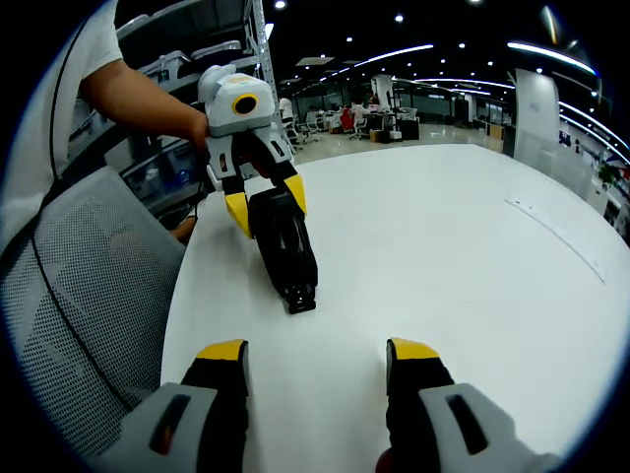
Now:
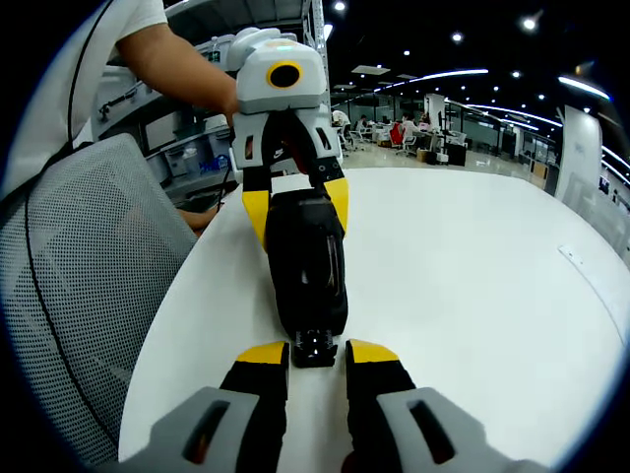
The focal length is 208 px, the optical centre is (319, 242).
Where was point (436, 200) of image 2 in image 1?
[383, 178]
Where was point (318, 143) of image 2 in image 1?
[274, 152]
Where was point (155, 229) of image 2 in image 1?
[148, 246]
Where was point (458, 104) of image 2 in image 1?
[406, 81]
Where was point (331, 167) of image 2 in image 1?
[286, 168]
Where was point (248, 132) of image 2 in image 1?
[220, 151]
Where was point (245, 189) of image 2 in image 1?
[226, 193]
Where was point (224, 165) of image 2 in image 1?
[186, 179]
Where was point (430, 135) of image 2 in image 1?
[381, 115]
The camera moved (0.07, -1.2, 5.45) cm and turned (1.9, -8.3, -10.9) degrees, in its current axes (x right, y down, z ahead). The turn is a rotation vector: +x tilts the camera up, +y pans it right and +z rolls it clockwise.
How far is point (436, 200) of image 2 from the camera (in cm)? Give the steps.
Match in image 1: (383, 178)
Lens distortion: too large to triangulate
Depth by eye: about 33.2 cm
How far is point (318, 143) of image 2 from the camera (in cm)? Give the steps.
Match in image 1: (274, 152)
Lens distortion: too large to triangulate
Depth by eye: about 16.6 cm
